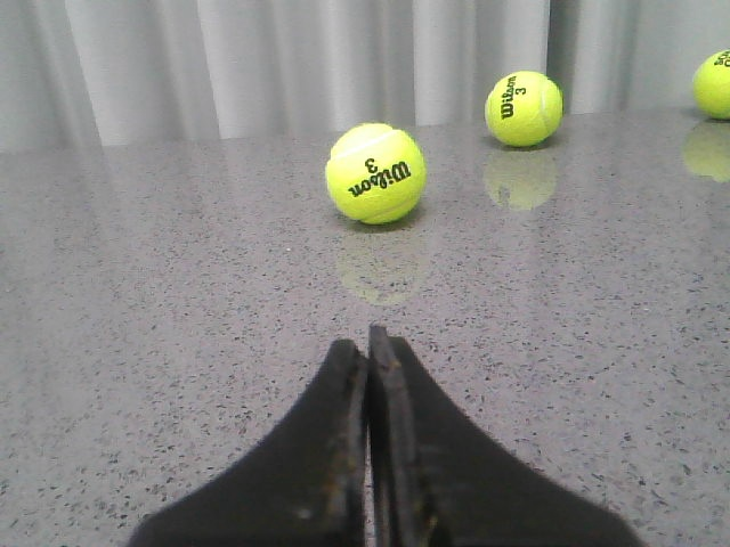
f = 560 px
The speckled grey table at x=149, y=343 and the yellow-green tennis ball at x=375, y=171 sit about 16.3cm from each other.
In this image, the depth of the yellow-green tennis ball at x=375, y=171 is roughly 34.6cm.
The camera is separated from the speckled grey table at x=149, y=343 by 27.1cm.
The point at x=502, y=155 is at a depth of 51.0cm.
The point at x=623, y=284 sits 28.9cm from the camera.
